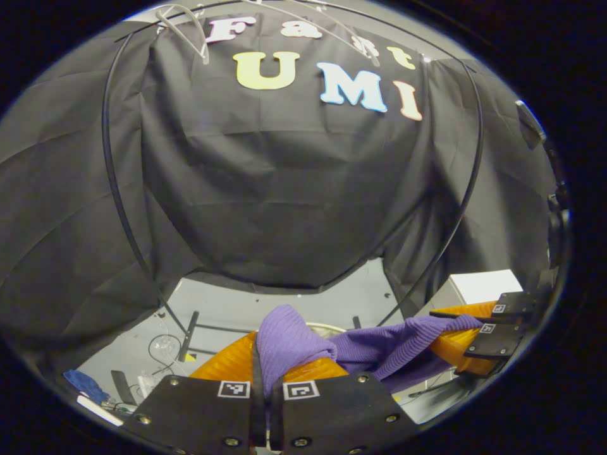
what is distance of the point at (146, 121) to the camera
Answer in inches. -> roughly 25.0 in
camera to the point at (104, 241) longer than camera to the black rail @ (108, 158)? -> yes
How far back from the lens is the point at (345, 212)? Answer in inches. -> roughly 39.9 in
